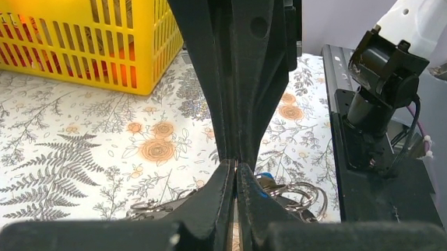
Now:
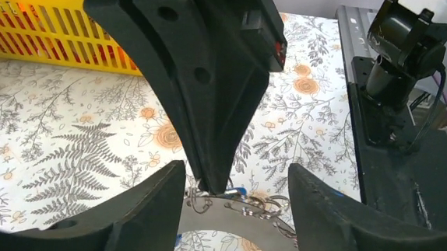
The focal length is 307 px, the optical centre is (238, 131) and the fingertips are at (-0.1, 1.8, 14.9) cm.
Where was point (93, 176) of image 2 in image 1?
[73, 183]
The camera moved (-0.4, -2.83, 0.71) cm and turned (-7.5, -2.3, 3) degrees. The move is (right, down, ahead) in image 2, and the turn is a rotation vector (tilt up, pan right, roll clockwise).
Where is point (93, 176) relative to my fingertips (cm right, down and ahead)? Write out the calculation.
In image 1: (73, 183)
Lens distortion: small
Corrected for the turn = (73, 183) rotated by (7.5, 2.3, -3) degrees = (93, 150)
Disparity in y = 150 - 176 = -26 px
Pixels from centre = 150 - 131 = 19 px
Depth = (focal length · move down - pixels from centre · move ahead) / disparity = (307 · (-2.83) - 19 · 0.71) / (-26) = (-868.81 - 13.49) / (-26) = -882.3 / (-26) = 33.9 cm
Right of the camera = (x - centre x) · depth / focal length = (93 - 238) · 33.9 / 307 = -16.0 cm
Down from the camera = (y - centre y) · depth / focal length = (176 - 131) · 33.9 / 307 = 5.0 cm
From the fingertips = (right, down, depth) - fingertips = (-16.0, 5.0, 33.9) - (-0.1, 1.8, 14.9) = (-15.9, 3.2, 19.0) cm
Would closing now pinch that exact spot? no
